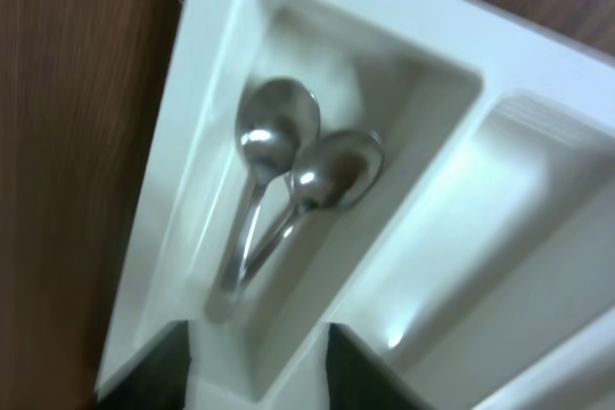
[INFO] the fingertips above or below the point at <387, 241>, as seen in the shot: Below.
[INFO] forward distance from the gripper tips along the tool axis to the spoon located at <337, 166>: 0.110 metres.
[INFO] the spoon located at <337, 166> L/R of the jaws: Right.
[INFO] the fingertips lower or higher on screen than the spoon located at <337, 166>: Lower.
